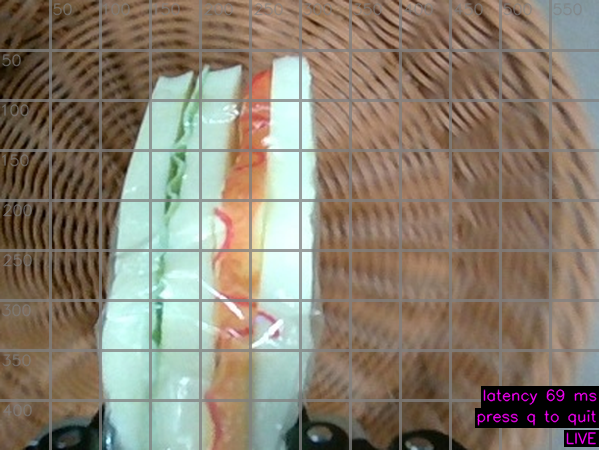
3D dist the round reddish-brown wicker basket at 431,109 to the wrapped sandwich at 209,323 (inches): 5.8
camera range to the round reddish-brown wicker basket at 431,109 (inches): 9.2
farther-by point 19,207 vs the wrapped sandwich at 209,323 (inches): 5.1
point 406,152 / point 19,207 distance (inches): 6.6
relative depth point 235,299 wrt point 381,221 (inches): -4.8
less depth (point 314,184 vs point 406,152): point 314,184
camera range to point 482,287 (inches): 9.2
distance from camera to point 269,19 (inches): 9.2
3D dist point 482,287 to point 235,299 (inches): 5.5
